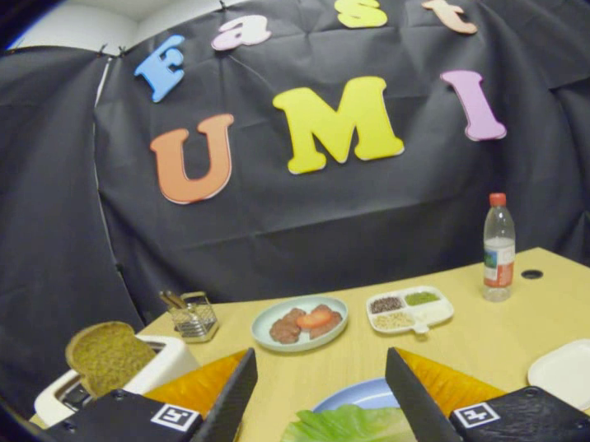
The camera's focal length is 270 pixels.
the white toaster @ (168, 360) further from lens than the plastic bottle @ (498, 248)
No.
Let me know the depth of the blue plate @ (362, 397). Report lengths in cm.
The camera sees the blue plate @ (362, 397) at a depth of 24.3 cm.
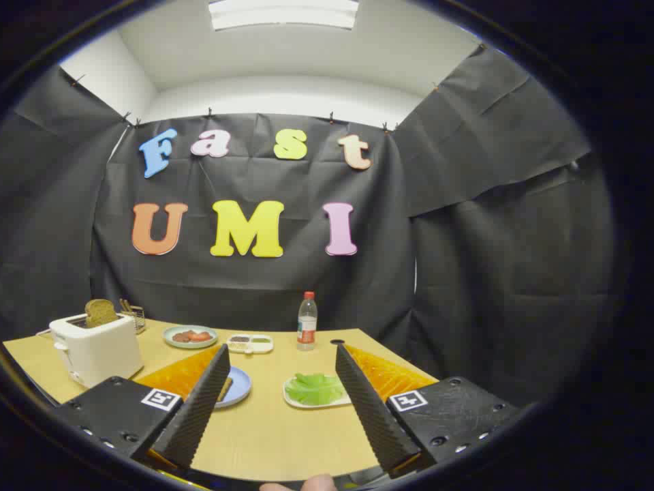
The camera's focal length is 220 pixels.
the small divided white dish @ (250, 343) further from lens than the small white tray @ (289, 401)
Yes.
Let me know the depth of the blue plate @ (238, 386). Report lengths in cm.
The camera sees the blue plate @ (238, 386) at a depth of 34.8 cm.
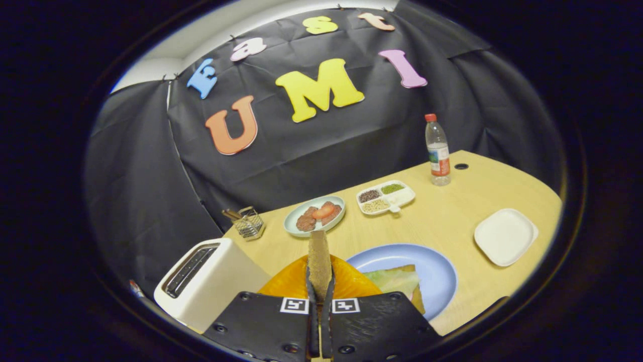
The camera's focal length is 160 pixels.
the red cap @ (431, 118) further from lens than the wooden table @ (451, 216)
Yes.
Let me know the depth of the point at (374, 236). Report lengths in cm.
The camera sees the point at (374, 236) at a depth of 32.0 cm.
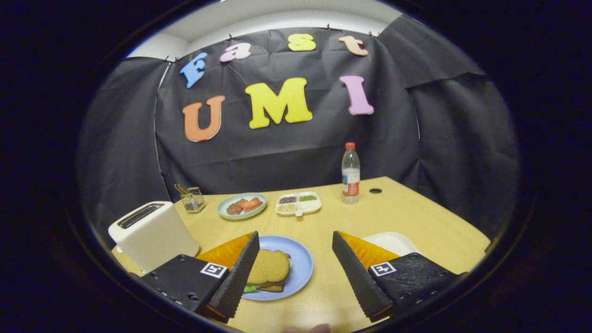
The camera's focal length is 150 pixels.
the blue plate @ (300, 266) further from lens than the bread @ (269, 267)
Yes.
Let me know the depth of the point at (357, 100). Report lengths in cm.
The camera sees the point at (357, 100) at a depth of 71.9 cm.
